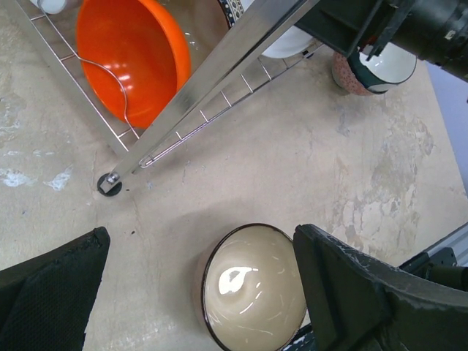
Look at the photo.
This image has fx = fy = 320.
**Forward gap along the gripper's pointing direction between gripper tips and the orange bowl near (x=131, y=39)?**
7.7 inches.

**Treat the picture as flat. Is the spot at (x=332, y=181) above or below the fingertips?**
Above.

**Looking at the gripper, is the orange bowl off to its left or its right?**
Left!

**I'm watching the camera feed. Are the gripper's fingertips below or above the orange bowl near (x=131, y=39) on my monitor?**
Below.

